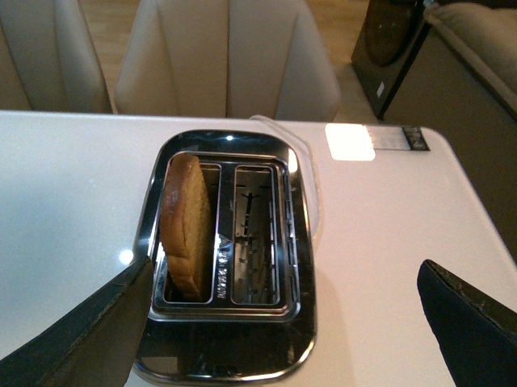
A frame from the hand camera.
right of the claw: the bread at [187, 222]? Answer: No.
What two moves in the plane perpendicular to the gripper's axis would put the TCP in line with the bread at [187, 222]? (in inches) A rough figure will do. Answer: Left 3in / down 3in.
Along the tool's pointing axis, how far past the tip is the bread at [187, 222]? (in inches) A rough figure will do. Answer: 5in.
